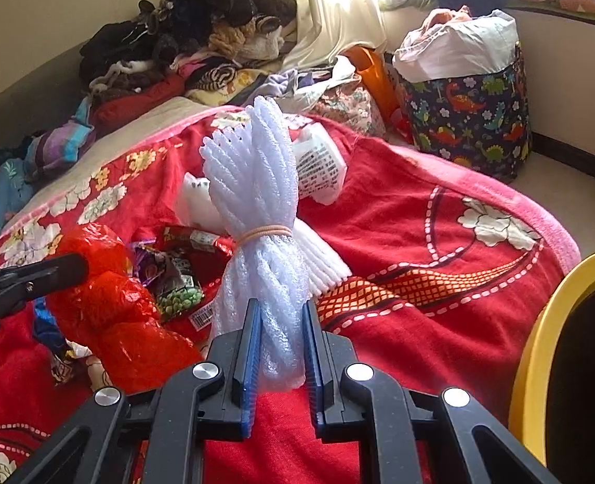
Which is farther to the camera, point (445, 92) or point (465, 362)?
point (445, 92)

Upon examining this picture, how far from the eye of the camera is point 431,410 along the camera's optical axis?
0.225 ft

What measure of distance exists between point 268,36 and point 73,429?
182.8 cm

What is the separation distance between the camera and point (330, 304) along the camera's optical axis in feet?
0.716

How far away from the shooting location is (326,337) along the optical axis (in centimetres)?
10.0

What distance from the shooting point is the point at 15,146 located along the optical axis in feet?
4.531

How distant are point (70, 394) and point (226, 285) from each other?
19.2cm

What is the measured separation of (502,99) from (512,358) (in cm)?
102.3

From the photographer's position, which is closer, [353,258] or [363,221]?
[353,258]

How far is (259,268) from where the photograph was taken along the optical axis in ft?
0.431

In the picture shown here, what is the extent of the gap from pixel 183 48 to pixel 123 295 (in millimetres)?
1699

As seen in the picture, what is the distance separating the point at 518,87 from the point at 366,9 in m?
0.929

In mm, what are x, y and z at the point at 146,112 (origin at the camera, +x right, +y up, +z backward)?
(-733, 632, -1344)

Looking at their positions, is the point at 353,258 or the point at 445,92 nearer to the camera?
the point at 353,258

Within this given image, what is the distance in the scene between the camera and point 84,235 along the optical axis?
0.531 ft

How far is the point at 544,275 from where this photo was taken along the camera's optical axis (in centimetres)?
20.3

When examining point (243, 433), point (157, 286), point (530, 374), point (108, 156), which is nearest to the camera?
point (243, 433)

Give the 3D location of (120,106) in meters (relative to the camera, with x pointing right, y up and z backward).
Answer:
(-0.846, 0.647, -1.260)

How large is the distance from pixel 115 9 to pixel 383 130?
204.3 cm

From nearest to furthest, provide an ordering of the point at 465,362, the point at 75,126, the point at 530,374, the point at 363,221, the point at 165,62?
the point at 530,374, the point at 465,362, the point at 363,221, the point at 75,126, the point at 165,62

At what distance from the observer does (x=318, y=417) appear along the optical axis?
0.068 metres

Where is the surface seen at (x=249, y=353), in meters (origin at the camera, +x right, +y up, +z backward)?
(-0.014, -0.033, -0.090)

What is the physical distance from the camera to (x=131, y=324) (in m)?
0.149
